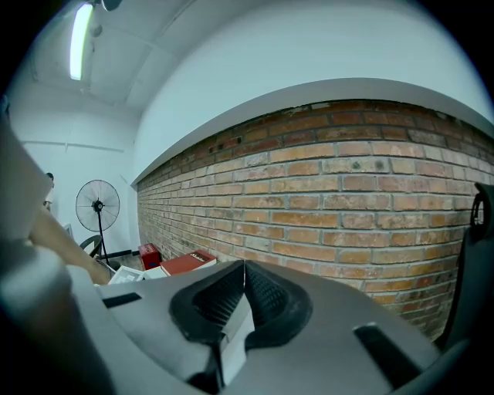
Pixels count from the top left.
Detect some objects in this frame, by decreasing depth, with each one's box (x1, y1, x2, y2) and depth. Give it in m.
red box: [138, 244, 160, 270], 0.941 m
red book: [161, 250, 216, 275], 0.530 m

